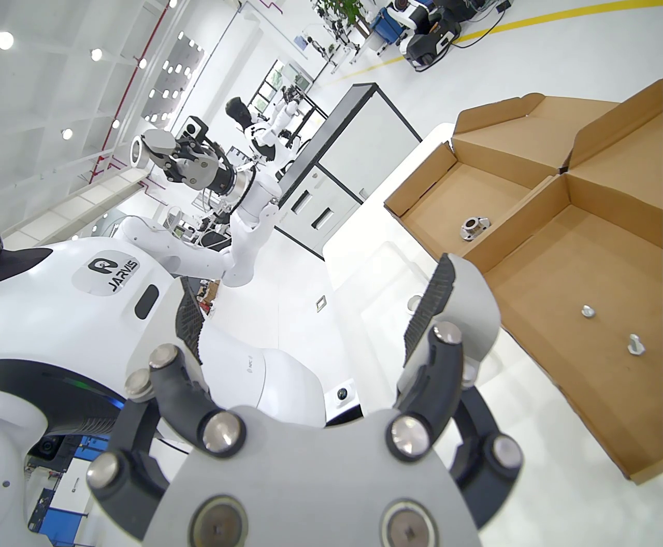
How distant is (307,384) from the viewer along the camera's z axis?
0.561m

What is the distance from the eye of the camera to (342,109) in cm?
104.2

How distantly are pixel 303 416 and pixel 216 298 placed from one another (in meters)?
4.490

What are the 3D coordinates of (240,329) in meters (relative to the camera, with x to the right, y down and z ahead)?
(-1.032, 0.872, 3.206)

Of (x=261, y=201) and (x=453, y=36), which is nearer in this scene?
(x=261, y=201)

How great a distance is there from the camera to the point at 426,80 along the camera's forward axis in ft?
9.430

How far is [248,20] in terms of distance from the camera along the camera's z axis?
3959mm

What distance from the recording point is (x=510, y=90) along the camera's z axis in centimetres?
166.3

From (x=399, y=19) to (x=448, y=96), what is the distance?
1.646 metres

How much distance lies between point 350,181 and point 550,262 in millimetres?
827

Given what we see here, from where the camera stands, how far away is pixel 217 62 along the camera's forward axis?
13.719ft

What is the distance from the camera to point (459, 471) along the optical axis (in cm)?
6.1

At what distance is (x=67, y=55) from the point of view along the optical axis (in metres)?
3.074

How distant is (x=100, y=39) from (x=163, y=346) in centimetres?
569.3

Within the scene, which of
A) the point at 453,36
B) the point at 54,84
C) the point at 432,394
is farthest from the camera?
the point at 54,84

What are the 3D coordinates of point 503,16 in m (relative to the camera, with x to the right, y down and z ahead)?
(1.885, -2.488, 2.228)

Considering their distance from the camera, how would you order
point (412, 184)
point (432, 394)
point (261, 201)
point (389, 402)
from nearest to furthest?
point (432, 394)
point (389, 402)
point (261, 201)
point (412, 184)

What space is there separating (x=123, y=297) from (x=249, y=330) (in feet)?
9.247

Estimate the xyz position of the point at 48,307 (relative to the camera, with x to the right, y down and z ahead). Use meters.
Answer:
(-0.322, 0.055, 0.280)

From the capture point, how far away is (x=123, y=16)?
3433mm

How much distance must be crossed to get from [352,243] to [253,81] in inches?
193.11

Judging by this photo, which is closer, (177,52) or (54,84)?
(54,84)

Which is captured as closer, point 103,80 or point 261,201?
point 261,201
